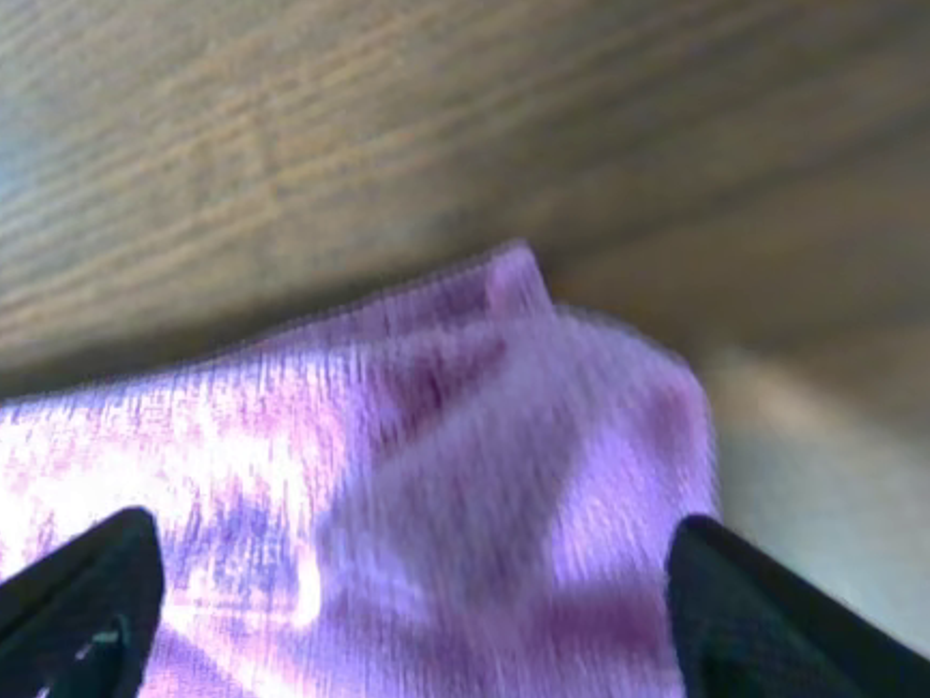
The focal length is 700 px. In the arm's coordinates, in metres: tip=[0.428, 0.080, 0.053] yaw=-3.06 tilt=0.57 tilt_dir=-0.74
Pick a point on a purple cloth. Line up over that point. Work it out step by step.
Purple cloth: at (417, 475)
Going straight down, the gripper lands at: (482, 502)
Gap right in the image ≈ -0.014 m
Gap up in the image ≈ 0.003 m
Image right, in the arm's axes = (cos(yaw), sin(yaw)) = (cos(-3.06), sin(-3.06)) = (-0.997, -0.082)
Image up, in the arm's axes = (-sin(yaw), cos(yaw)) = (0.082, -0.997)
Move = gap right · image right + gap up · image up = -0.014 · (-0.997, -0.082) + 0.003 · (0.082, -0.997) = (0.014, -0.002) m
Goal = tip + move = (0.428, 0.080) + (0.014, -0.002) = (0.442, 0.078) m
Length of the move = √(0.014² + (-0.002)²) = 0.014 m
Lined up already (within 0.02 m)? 0.014 < 0.02, so yes
